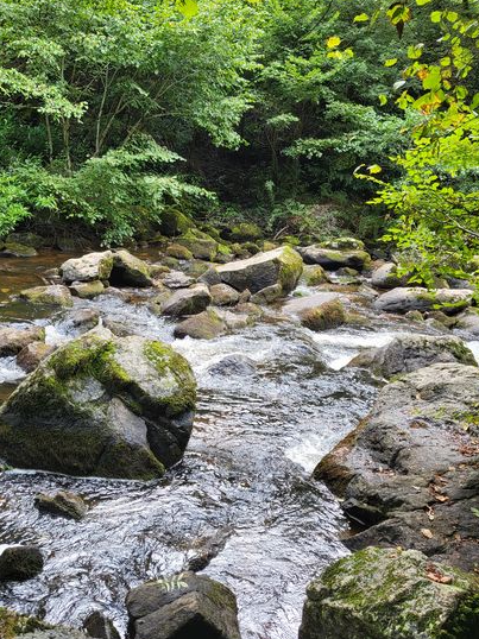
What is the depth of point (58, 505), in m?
3.434
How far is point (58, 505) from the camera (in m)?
3.434
